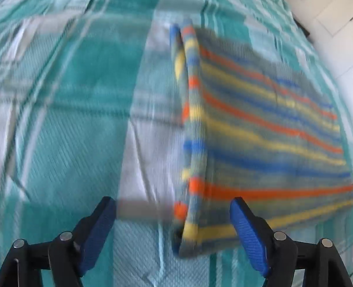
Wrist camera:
Work out how far the small garment at column 261, row 133 is from the spot at pixel column 89, row 139. [millimeters] Number only.

173

Estimate the distance between the camera and the small garment at column 261, row 133. [millimeters] Number only.

187

I'd like to know which is nearer the camera: the spot at pixel column 95, row 38 or the spot at pixel column 177, row 275.

spot at pixel column 177, row 275

Depth ordering question: the spot at pixel column 80, row 126 in front of the spot at pixel column 94, row 66 relative to the camera?

yes

Please compute the straight-line distance between the spot at pixel column 260, row 94 and the spot at pixel column 177, row 275. [millimeters] Number only.

226

is the camera less than 300 mm away from the spot at pixel column 167, row 135

yes

The spot at pixel column 89, row 139: more than 200 mm from the lens or not?

no

distance from camera to the spot at pixel column 260, row 94? [millimeters] Number only.

216

